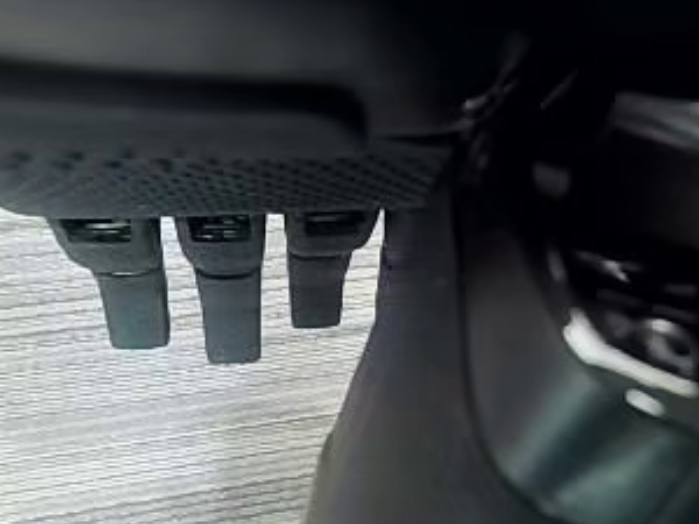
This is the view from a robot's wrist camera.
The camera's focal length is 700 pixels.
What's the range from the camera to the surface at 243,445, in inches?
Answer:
22.9 in
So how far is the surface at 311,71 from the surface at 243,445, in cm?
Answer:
55.3 cm
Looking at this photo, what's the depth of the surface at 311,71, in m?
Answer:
0.063 m
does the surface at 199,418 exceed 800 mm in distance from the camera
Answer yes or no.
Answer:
No
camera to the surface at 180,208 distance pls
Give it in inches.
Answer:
3.5 in
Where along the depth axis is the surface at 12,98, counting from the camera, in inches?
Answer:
2.4 in
